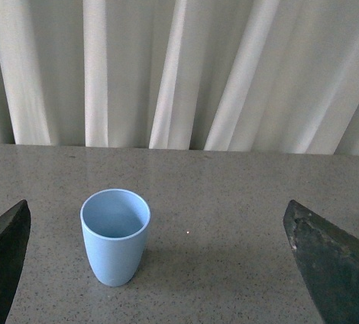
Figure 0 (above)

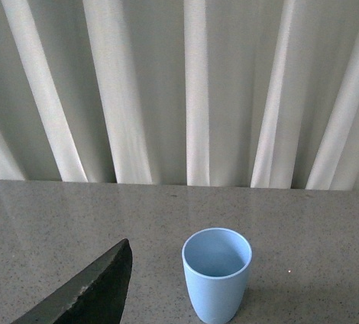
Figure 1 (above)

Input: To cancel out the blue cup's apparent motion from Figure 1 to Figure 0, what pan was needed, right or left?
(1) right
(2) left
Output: 2
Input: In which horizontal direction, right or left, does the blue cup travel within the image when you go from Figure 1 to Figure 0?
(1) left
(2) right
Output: 1
